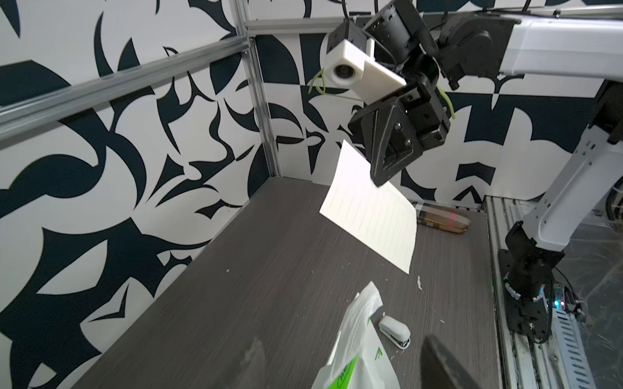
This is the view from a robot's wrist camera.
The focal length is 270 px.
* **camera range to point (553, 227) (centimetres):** 42
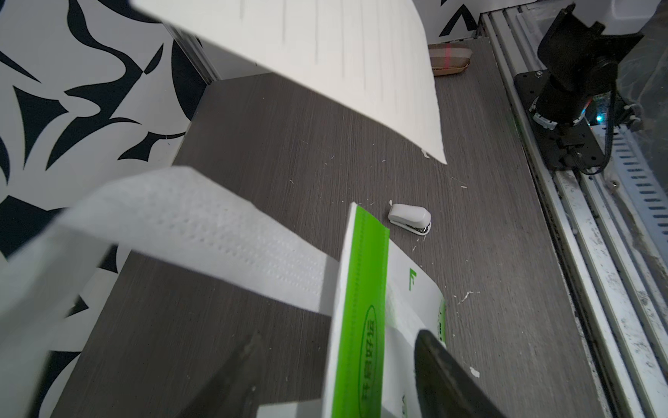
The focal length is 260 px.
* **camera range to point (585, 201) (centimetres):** 36
